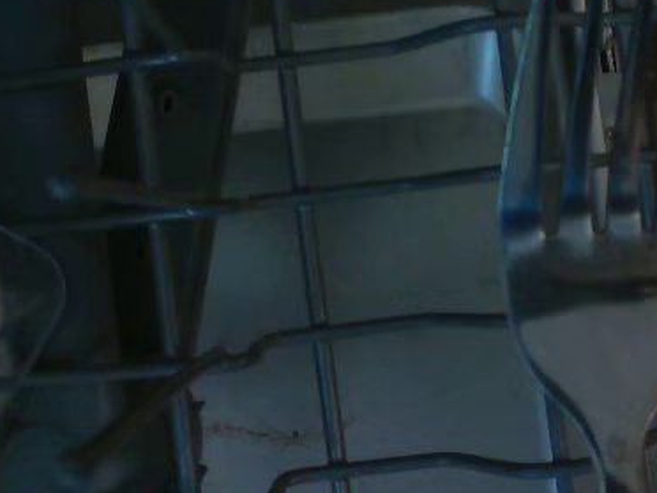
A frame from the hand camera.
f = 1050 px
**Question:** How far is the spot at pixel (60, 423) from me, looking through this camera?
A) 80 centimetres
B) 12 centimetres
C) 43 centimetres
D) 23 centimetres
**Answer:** D) 23 centimetres

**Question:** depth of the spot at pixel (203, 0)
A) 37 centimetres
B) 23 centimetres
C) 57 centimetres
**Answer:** B) 23 centimetres

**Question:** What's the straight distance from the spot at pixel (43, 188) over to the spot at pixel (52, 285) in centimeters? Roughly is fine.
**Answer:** 2 centimetres

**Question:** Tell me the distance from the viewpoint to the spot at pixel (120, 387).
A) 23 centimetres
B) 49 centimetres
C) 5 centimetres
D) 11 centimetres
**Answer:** A) 23 centimetres

